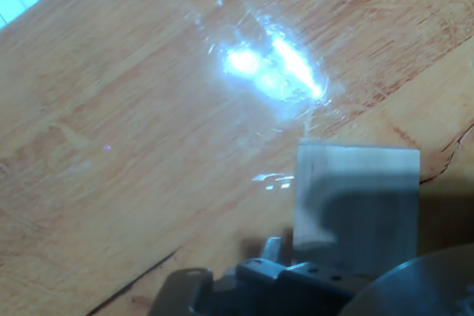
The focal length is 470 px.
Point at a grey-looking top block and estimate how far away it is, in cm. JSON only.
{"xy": [359, 181], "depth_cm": 22.0}
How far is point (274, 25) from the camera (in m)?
0.279
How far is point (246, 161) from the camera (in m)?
0.280
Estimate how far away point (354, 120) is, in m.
0.280
